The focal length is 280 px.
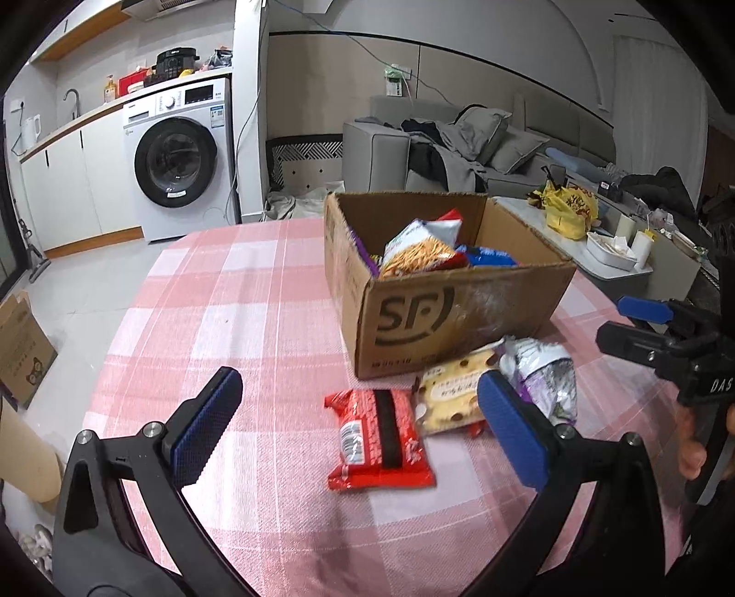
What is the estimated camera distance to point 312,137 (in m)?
2.32

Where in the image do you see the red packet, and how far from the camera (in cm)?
[378, 438], 22.8 cm

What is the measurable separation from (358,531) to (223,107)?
6.917 feet

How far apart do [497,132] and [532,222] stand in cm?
125.5

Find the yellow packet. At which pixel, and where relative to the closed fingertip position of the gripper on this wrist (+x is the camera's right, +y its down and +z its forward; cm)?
[448, 397], offset (8.6, 6.9, 12.5)

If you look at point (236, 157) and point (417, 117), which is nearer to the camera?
point (236, 157)

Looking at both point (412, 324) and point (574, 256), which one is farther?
point (574, 256)

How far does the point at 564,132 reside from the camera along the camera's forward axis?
245.9cm

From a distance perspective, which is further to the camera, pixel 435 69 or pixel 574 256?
pixel 435 69

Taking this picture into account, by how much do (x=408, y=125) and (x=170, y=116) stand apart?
1.80 meters

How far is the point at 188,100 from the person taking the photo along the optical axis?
4.292 ft

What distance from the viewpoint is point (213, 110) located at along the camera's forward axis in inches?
56.09

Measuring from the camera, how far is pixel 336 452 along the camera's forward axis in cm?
23.4

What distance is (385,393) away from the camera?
26.4cm

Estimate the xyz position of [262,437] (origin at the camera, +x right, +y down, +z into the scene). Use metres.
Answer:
(-0.094, 0.141, 0.237)

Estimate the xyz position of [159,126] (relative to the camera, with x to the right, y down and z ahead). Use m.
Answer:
(-1.351, -1.108, 1.310)

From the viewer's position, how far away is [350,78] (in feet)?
6.67

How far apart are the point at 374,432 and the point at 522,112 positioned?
333.4cm

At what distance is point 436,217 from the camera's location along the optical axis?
438 mm
